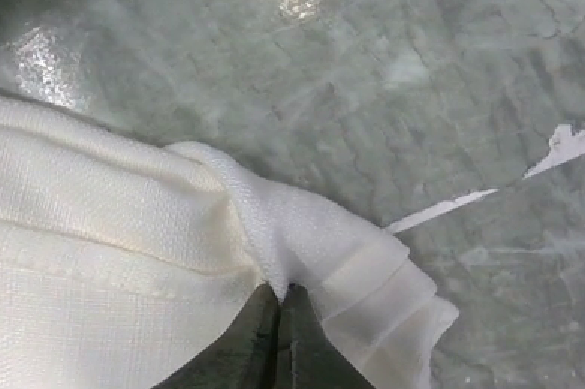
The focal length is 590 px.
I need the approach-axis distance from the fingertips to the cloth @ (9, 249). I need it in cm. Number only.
0.8
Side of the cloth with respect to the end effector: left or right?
left
